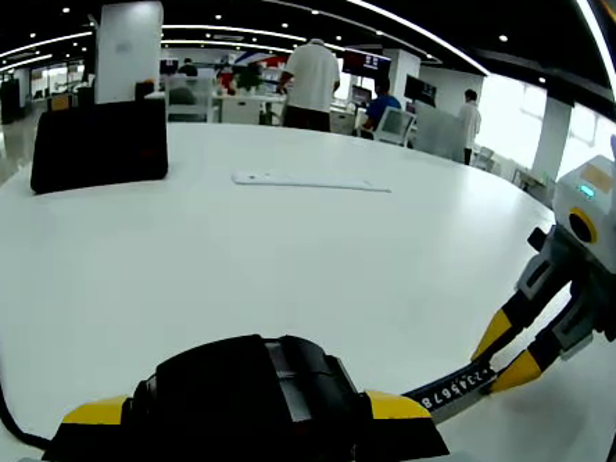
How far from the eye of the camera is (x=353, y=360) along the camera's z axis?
7.28 inches

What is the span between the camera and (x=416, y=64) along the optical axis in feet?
18.599

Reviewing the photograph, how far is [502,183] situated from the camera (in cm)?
110.0

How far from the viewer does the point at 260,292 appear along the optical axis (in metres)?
0.225

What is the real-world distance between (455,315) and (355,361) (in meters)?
0.126

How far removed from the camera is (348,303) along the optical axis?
236 mm

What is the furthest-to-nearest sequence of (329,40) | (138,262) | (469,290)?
(329,40)
(469,290)
(138,262)

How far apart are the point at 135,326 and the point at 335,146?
713 millimetres

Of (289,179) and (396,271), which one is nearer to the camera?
(396,271)

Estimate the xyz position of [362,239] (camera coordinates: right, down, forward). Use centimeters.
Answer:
(6.4, 0.9, 33.7)

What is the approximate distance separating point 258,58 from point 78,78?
145.71 inches

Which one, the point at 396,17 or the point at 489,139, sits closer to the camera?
the point at 396,17

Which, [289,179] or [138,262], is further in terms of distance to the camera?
[289,179]

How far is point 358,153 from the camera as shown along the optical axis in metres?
0.769

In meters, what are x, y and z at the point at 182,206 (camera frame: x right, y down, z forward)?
(-0.147, -0.031, 0.325)

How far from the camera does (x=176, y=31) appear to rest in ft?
15.694

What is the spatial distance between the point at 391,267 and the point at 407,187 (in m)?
0.332

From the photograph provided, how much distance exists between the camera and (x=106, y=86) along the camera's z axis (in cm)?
351.3

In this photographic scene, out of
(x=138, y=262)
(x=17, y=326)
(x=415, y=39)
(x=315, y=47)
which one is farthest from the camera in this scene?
(x=415, y=39)

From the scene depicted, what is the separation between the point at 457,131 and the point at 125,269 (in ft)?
7.444

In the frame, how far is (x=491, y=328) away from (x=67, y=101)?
5.932 meters

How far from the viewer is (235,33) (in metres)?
5.245

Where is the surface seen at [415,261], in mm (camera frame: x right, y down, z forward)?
(123, 32, 319)
